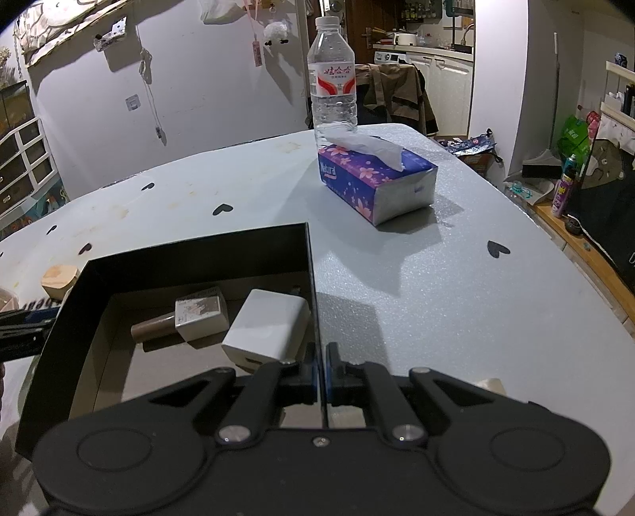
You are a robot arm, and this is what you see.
Distance between the spot at pixel x=195, y=340 and the spot at pixel x=230, y=52 please
Give it in cm. No need to be exact. Leave out the unit.
=> 105
How far does the camera sit from the spot at pixel x=301, y=383? Give it in cm. No need to be exact. Leave out the unit.
=> 9
Farther one, the spot at pixel x=318, y=507 or the spot at pixel x=230, y=89?
=> spot at pixel x=230, y=89
From this vantage point, how far off is the spot at pixel x=552, y=237? Give it in cm. No need to be exact. Leave out the unit.
=> 113
How far off is the spot at pixel x=318, y=507 from the spot at pixel x=552, y=237? Give it in cm. No need to be exact. Leave out the unit.
=> 158
Give me the depth of the spot at pixel x=230, y=52. Give it in cm. No need to be exact. Leave out the unit.
=> 79
Which sits further from the lens, the spot at pixel x=195, y=340 or the spot at pixel x=374, y=243?
=> spot at pixel x=374, y=243
